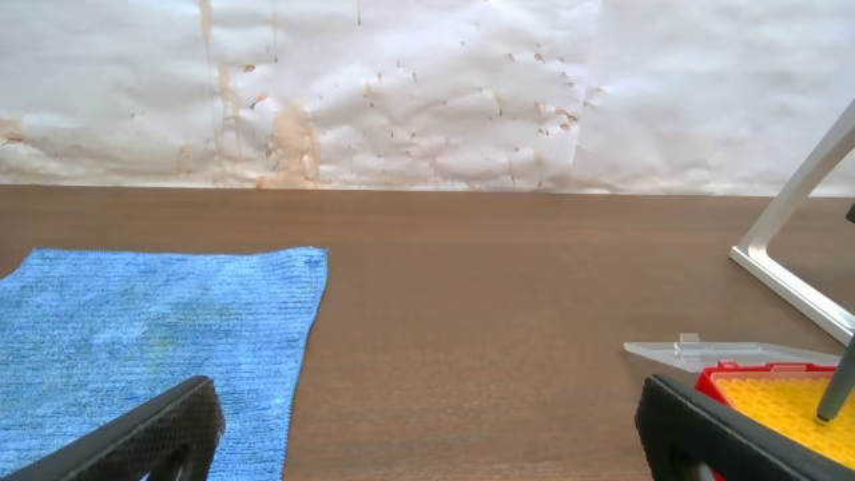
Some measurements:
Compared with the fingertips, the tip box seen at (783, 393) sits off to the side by 20 cm right.
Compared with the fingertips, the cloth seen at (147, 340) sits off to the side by 23 cm left.
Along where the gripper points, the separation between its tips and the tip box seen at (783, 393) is 12 cm.
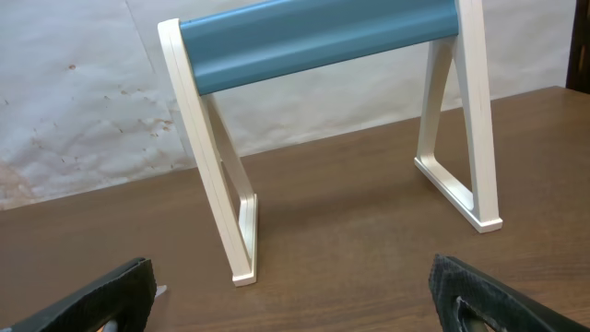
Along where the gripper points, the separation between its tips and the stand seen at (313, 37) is 24 cm.
